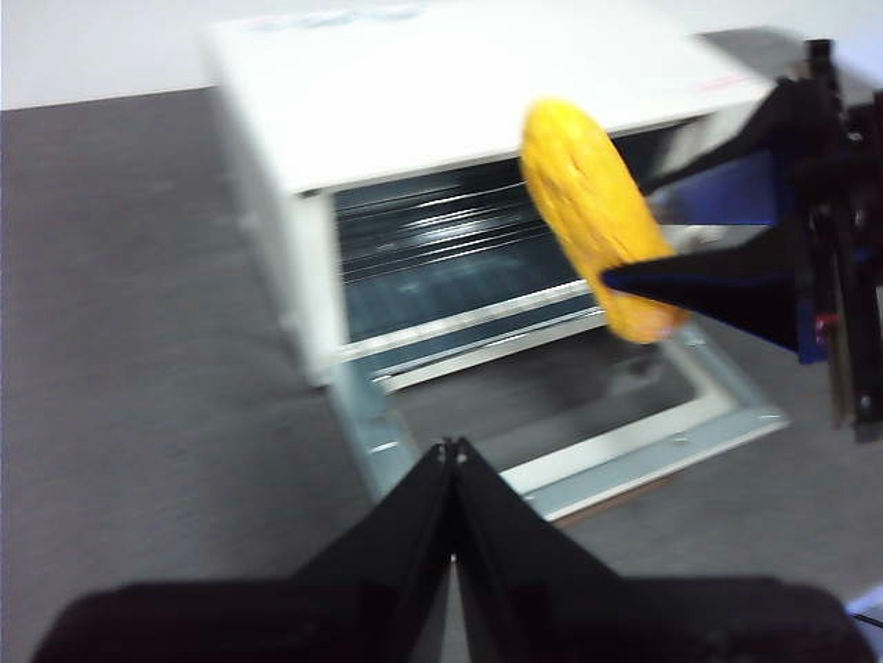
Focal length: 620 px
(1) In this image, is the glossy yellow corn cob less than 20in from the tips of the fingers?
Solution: yes
